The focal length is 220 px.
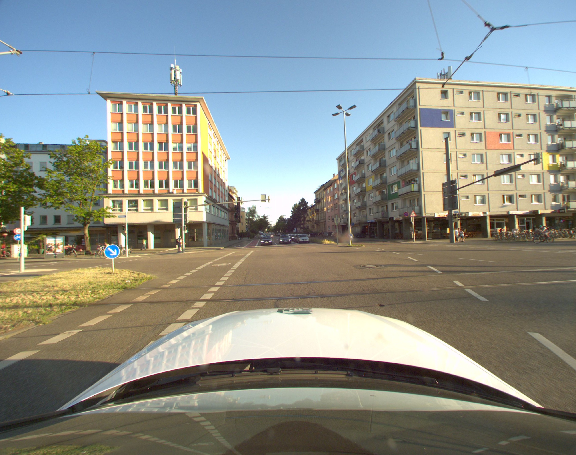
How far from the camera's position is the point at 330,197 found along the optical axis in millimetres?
65201

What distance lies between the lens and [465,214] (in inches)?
1237

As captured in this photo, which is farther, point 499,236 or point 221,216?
point 221,216

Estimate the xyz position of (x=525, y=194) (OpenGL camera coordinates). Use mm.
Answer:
(32192, 4327, -29758)

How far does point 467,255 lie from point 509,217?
3008 cm

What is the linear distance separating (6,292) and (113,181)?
32.4 m

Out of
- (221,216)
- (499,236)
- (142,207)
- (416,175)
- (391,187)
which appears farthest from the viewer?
(221,216)

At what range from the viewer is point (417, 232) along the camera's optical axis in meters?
31.8

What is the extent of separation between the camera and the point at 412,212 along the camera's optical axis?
89.3 feet

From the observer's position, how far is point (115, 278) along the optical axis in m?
7.56

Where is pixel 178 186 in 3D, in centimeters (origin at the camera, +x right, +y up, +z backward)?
(-1722, 596, -3271)

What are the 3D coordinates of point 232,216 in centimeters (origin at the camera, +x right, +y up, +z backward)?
(-1913, 304, -6914)

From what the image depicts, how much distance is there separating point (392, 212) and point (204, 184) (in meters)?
30.8

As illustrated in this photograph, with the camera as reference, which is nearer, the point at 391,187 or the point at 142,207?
the point at 142,207

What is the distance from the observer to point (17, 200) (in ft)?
94.5

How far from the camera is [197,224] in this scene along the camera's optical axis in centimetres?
3881

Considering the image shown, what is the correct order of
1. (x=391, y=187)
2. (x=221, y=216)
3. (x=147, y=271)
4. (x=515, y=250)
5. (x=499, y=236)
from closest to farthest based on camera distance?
(x=147, y=271)
(x=515, y=250)
(x=499, y=236)
(x=391, y=187)
(x=221, y=216)

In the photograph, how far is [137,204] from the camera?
31.3m

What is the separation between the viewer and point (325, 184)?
71260 millimetres

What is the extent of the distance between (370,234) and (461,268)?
36620mm

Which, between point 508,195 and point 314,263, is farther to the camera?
point 508,195

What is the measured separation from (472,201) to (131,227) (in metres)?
52.7

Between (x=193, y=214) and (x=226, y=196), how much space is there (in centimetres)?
2757
